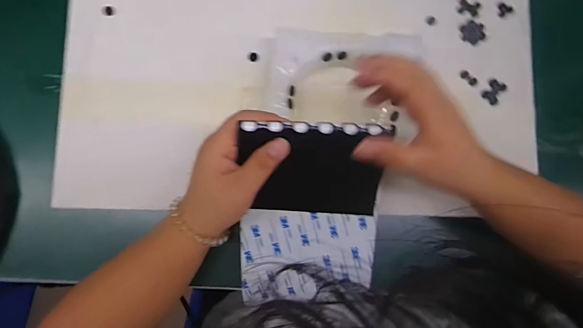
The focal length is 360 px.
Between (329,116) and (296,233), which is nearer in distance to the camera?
(296,233)

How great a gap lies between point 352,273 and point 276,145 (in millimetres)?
153

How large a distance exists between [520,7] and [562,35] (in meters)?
0.237

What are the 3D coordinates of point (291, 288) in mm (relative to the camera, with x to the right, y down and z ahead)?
(0, 121, 350)

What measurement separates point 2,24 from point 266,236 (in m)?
0.372

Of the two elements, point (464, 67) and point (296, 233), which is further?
point (464, 67)

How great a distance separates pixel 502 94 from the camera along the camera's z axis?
388mm

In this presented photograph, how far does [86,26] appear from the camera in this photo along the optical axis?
1.214 feet

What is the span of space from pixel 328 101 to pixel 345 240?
14.5cm

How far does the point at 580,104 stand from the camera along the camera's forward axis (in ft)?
1.885

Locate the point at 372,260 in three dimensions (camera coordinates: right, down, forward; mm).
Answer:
(76, 91, 339)

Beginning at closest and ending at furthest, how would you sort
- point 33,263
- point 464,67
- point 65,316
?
point 65,316
point 33,263
point 464,67

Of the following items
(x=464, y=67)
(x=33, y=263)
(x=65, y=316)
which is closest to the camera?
(x=65, y=316)

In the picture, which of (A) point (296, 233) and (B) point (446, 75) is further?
(B) point (446, 75)

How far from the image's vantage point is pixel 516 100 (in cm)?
38.5

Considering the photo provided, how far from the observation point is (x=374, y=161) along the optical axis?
259 millimetres

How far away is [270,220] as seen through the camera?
0.326 m

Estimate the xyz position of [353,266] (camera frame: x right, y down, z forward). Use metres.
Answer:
(0.059, 0.097, 0.341)

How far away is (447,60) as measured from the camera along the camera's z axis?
1.287 ft

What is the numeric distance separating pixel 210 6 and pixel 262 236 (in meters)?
0.250

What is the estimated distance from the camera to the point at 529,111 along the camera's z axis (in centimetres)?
38.3

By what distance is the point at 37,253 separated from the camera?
0.350 meters

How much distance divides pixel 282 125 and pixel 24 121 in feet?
0.951
